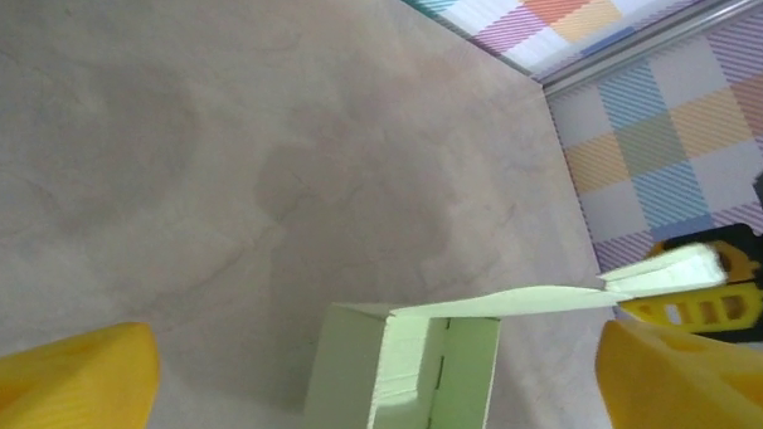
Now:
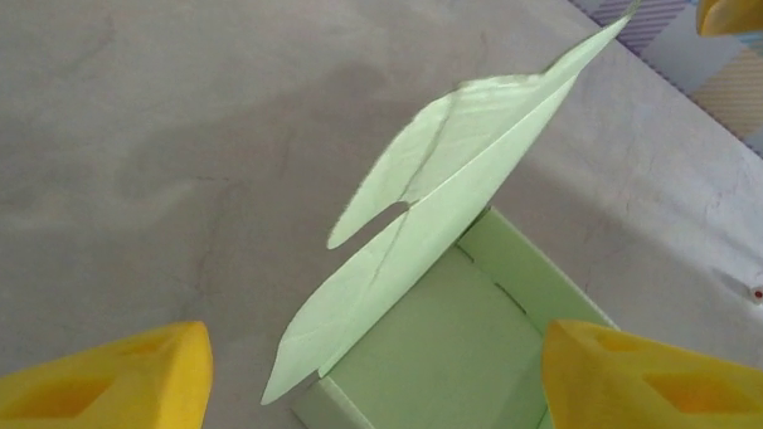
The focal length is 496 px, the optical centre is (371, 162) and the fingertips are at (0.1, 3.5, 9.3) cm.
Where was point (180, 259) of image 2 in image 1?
[256, 219]
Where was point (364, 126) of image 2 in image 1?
[404, 212]
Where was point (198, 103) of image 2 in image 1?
[319, 126]
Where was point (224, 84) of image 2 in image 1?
[340, 125]
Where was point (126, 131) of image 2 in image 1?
[271, 115]
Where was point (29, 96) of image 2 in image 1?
[232, 53]
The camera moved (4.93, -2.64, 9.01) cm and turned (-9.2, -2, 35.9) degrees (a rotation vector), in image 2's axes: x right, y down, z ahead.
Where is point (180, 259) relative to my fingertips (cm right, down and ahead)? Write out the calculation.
In image 1: (256, 219)
Lens distortion: small
Without the rotation = (256, 219) rotated by (9.2, 2, -35.9) degrees = (305, 194)
Parallax in x = 305 − 180 = 125 px
Pixels from centre = 305 − 371 = -66 px
Depth = (focal length × move right − pixels from centre × move ahead) / parallax = (496 × 4.93 − (-66) × 9.01) / 125 = (2445.28 − (-594.66)) / 125 = 3039.94 / 125 = 24.3 cm
Right of the camera = (x − centre x) × depth / focal length = (180 − 371) × 24.3 / 496 = -9.4 cm
Down from the camera = (y − centre y) × depth / focal length = (259 − 162) × 24.3 / 496 = 4.8 cm
Offset = (right, down, depth) − fingertips = (-9.4, 4.8, 24.3) − (0.1, 3.5, 9.3) = (-9.5, 1.3, 15.0) cm
Would closing now pinch that exact spot? no
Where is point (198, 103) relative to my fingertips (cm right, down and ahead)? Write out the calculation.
In image 1: (319, 126)
Lens distortion: small
Without the rotation = (319, 126) rotated by (9.2, 2, -35.9) degrees = (299, 83)
Parallax in x = 299 − 198 = 101 px
Pixels from centre = 299 − 371 = -72 px
Depth = (focal length × move right − pixels from centre × move ahead) / parallax = (496 × 4.93 − (-72) × 9.01) / 101 = (2445.28 − (-648.72)) / 101 = 3094 / 101 = 30.6 cm
Right of the camera = (x − centre x) × depth / focal length = (198 − 371) × 30.6 / 496 = -10.7 cm
Down from the camera = (y − centre y) × depth / focal length = (103 − 162) × 30.6 / 496 = -3.6 cm
Offset = (right, down, depth) − fingertips = (-10.7, -3.6, 30.6) − (0.1, 3.5, 9.3) = (-10.8, -7.1, 21.3) cm
Would closing now pinch that exact spot? no
